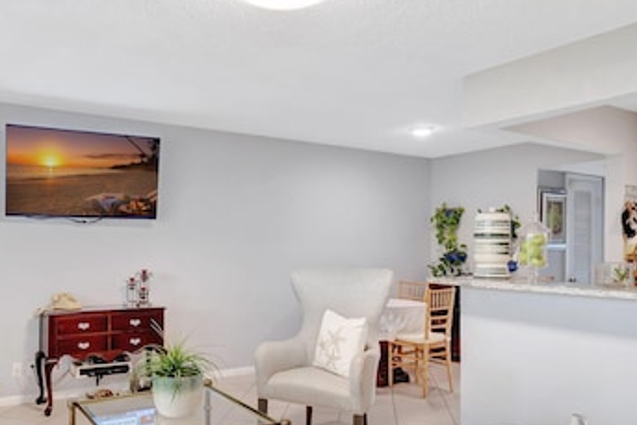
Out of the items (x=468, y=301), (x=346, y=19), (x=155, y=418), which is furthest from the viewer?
(x=468, y=301)

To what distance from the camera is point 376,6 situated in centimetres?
258

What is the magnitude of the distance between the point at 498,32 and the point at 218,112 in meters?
2.19

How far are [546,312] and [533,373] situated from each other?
1.14 feet

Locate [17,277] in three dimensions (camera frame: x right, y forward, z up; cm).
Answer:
(-229, 389, -49)

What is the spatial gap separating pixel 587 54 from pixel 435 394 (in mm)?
2847

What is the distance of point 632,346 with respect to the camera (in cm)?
280

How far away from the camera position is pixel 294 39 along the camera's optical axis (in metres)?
2.94

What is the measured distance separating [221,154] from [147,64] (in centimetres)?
195

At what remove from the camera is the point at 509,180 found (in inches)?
240

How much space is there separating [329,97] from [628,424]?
103 inches

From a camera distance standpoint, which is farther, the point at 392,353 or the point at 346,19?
the point at 392,353

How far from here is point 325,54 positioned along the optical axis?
3.18 metres

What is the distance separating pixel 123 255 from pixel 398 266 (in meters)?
3.28

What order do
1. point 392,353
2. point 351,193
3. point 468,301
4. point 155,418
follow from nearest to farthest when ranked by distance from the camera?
point 155,418, point 468,301, point 392,353, point 351,193

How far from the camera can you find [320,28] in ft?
9.21

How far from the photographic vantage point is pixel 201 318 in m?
4.86

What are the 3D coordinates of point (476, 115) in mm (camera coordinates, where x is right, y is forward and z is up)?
(911, 3570, 560)

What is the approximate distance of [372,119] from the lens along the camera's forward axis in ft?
15.7

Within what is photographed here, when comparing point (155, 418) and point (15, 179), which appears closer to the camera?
point (155, 418)

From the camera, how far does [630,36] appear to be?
2.94 metres

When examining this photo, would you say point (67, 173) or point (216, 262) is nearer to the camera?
point (67, 173)

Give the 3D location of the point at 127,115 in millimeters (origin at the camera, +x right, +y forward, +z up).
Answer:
(-1559, 4392, 783)
